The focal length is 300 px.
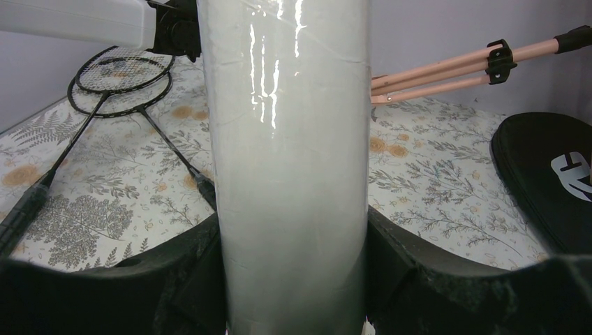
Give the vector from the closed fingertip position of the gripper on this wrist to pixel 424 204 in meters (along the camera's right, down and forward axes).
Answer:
(0.177, 0.029, 0.273)

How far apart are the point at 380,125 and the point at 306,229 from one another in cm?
48.3

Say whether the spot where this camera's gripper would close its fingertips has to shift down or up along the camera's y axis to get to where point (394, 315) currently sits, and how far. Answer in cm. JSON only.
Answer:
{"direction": "down", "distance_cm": 2.2}

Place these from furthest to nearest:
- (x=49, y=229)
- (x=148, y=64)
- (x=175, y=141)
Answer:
(x=148, y=64) → (x=175, y=141) → (x=49, y=229)

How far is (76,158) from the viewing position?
492 mm

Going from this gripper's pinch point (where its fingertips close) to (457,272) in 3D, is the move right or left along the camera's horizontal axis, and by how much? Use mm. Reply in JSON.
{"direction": "right", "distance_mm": 32}

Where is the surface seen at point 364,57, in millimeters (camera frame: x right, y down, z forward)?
(20, -35, 93)

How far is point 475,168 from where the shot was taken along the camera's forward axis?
0.469m

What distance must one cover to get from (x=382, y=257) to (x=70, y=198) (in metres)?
0.496

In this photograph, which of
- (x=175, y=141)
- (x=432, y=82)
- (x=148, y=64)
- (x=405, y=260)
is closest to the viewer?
(x=405, y=260)

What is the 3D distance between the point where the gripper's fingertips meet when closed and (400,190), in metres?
0.328

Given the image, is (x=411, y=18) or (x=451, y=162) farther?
(x=411, y=18)

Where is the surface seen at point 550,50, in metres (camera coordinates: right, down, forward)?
(0.347, -0.166, 0.412)

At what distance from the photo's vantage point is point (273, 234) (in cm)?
9.2

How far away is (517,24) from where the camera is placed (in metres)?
0.481

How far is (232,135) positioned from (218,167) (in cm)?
1.3

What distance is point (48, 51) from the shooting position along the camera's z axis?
0.631 meters

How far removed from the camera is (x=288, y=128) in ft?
0.283

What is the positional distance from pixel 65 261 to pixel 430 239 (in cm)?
45.7

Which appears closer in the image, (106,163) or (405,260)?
(405,260)

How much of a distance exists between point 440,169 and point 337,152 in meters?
0.428

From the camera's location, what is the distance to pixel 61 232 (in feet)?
1.301

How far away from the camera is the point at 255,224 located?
9.3 cm

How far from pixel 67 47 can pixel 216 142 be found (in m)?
0.790

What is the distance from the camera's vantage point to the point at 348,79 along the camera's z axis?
8.9cm

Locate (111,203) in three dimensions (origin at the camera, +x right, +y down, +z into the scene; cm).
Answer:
(-26.8, 4.7, 42.8)

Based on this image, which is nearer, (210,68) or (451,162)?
(210,68)
